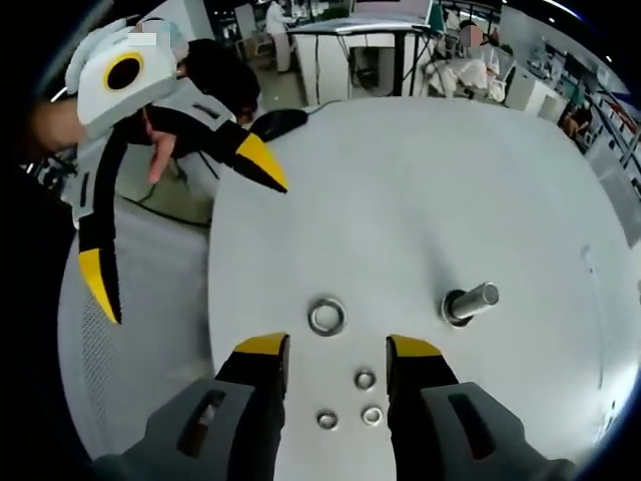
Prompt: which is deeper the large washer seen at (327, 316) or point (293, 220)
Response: point (293, 220)

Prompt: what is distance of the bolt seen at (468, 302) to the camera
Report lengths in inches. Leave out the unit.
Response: 5.2

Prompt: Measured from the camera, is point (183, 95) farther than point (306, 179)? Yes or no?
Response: No.

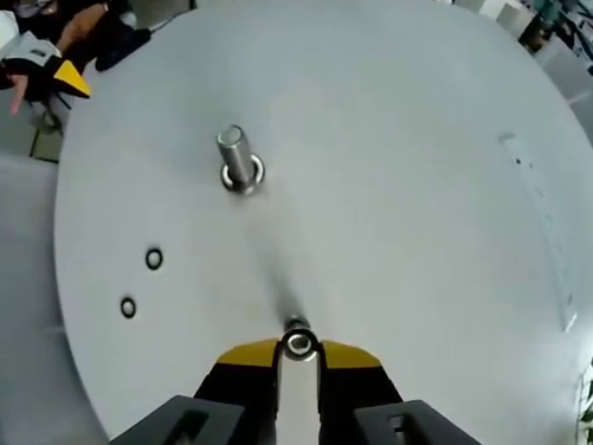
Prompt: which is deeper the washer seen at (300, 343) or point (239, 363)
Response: washer seen at (300, 343)

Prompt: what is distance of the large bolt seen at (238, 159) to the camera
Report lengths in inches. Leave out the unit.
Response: 6.3

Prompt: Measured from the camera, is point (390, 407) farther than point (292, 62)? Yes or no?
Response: No.

